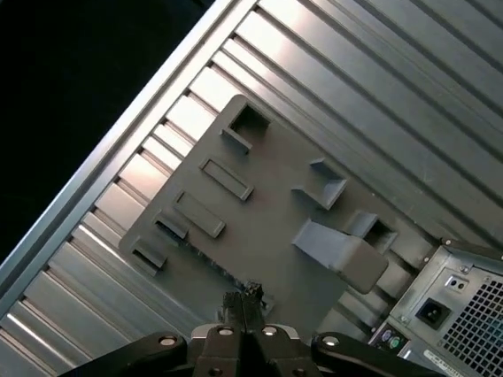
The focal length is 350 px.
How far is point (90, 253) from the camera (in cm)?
37.1
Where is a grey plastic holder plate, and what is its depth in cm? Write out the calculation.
Location: (224, 221)
Endpoints: (177, 168), (340, 296)
Size in the image = sqrt((340 - 177)^2 + (296 - 168)^2) = 207 px
Actual size: about 21.8 cm
Distance = focal length * actual size / size in the image = 350 * 21.8 / 207 = 36.9 cm
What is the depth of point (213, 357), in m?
0.095
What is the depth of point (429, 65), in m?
0.382
